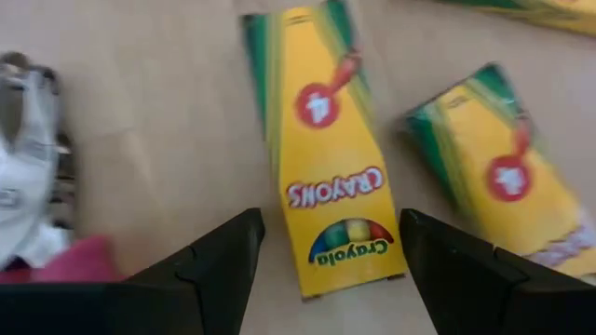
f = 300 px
The gripper is, relative to the yellow crayon box near (543, 15) in this image, on the left.
Left/right direction to push the yellow crayon box near (543, 15) to the yellow crayon pack near (304, 129): left.
Sliding the yellow crayon pack near (304, 129) over to the yellow crayon box near (543, 15) would move it in the image in this vertical direction: up.
